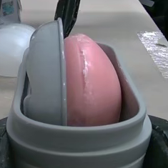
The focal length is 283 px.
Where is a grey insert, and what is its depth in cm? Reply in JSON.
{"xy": [46, 74], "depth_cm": 7.7}
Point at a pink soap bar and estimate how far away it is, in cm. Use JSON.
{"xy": [92, 81], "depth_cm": 7.8}
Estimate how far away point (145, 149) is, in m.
0.076
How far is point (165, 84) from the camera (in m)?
0.259
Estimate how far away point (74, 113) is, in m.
0.076
